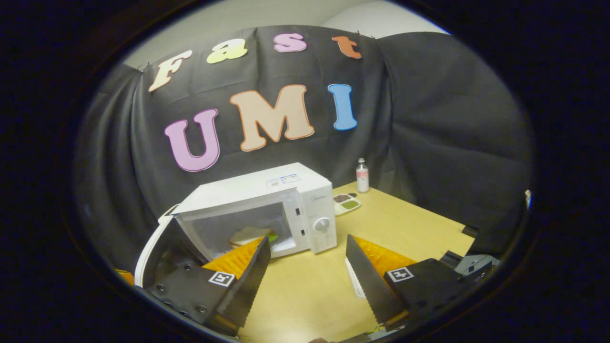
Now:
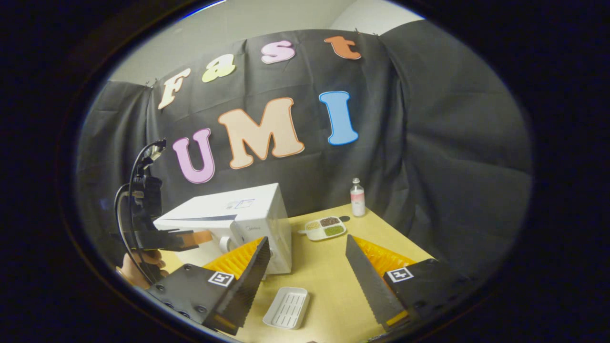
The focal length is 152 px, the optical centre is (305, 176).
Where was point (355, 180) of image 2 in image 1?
[361, 160]
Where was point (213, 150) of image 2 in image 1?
[218, 133]
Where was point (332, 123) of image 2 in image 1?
[337, 111]
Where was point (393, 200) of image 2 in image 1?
[382, 180]
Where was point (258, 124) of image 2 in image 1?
[273, 106]
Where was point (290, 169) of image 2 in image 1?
[299, 151]
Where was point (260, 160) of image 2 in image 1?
[273, 142]
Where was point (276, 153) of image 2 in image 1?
[289, 135]
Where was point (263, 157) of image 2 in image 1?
[276, 139]
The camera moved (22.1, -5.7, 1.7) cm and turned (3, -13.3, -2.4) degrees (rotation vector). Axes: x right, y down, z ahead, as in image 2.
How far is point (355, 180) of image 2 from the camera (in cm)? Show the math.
In image 1: (361, 160)
Lens distortion: small
Without the rotation = (361, 160) rotated by (-3, 13.3, 2.4) degrees = (406, 170)
Disparity in x = 406 - 355 = 51 px
Pixels from centre = 406 - 305 = 101 px
Depth = (focal length × move right - pixels from centre × move ahead) / disparity = (152 × 22.1 - 101 × 1.7) / 51 = (3359.2 - 171.7) / 51 = 3187.5 / 51 = 62.5 cm
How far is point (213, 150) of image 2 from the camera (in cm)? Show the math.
In image 1: (218, 133)
Lens distortion: too large to triangulate
Depth ≈ 64.4 cm
